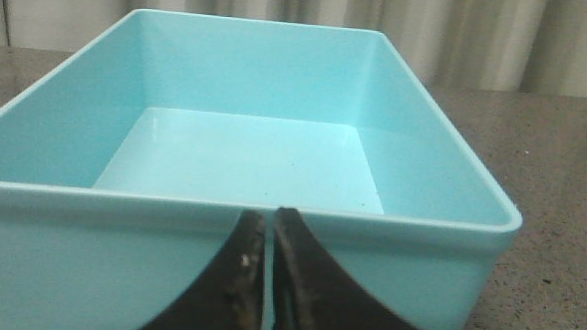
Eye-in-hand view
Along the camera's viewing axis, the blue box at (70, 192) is 8 inches out.
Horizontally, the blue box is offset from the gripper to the left.
